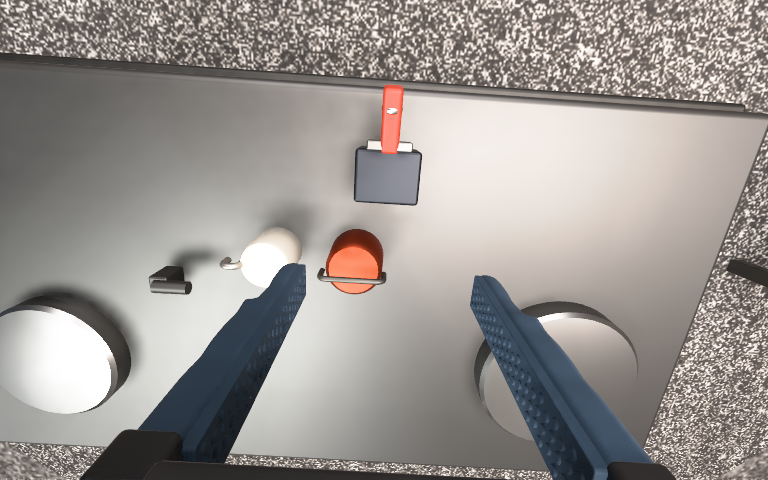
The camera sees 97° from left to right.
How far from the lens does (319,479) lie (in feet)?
0.175

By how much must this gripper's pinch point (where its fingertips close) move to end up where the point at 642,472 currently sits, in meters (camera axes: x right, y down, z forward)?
(0.049, 0.024, -0.099)

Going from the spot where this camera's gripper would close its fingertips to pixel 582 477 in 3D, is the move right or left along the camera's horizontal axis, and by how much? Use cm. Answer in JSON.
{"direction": "right", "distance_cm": 4.0}

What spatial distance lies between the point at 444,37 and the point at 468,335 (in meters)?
1.110

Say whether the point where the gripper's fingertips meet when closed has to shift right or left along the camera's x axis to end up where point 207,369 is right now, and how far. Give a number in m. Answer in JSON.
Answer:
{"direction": "left", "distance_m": 0.049}

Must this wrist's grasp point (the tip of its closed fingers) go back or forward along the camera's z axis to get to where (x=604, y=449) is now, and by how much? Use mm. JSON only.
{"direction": "back", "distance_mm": 93}

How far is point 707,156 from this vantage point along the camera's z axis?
638 mm

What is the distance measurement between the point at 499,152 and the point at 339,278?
37.6 cm

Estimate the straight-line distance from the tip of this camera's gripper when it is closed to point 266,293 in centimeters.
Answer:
6.0

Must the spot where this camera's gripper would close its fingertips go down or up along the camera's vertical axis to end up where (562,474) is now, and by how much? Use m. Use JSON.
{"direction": "down", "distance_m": 0.033}

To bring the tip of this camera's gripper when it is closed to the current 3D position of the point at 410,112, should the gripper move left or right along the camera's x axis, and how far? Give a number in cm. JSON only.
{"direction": "right", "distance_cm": 4.5}

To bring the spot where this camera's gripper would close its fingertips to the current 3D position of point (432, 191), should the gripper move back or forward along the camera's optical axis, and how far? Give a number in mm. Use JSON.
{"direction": "forward", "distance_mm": 495}

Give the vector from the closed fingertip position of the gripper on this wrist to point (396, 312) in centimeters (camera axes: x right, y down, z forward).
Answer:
(2.5, 13.6, 57.7)

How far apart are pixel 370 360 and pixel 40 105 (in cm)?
80.6

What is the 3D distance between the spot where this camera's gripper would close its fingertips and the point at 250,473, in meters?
0.117

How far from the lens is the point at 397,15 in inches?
49.76

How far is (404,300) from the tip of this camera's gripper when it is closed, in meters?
0.579

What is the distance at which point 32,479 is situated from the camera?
2.002 metres

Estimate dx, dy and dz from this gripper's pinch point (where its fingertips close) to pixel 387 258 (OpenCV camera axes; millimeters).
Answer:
(5, 16, 538)

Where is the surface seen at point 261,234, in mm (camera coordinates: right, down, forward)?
(-234, -10, 650)
